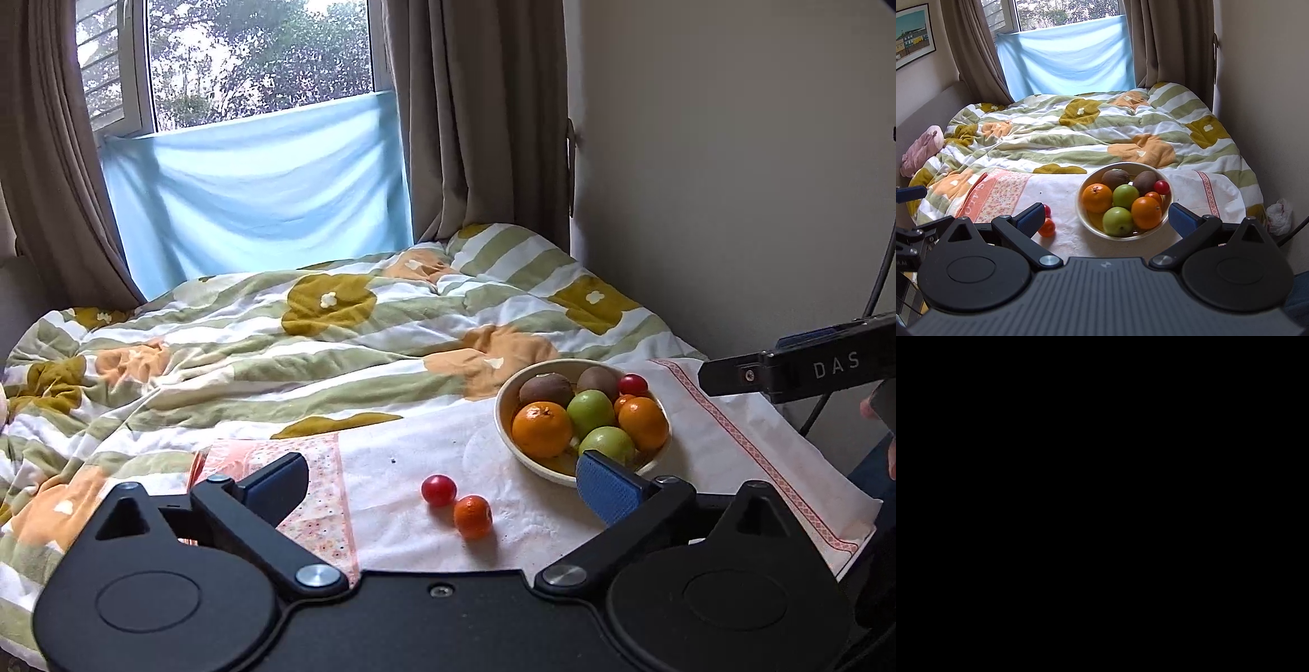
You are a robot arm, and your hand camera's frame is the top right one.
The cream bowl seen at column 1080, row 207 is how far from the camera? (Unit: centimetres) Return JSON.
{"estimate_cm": 37.6}
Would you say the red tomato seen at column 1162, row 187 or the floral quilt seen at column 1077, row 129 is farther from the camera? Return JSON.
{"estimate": "floral quilt"}
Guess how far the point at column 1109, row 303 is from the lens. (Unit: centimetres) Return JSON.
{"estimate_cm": 3.7}
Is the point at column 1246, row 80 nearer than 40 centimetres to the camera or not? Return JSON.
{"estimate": false}
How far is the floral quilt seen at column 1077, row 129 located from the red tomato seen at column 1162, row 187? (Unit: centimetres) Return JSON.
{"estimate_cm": 71.3}
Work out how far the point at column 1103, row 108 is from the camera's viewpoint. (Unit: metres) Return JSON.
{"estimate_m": 1.020}
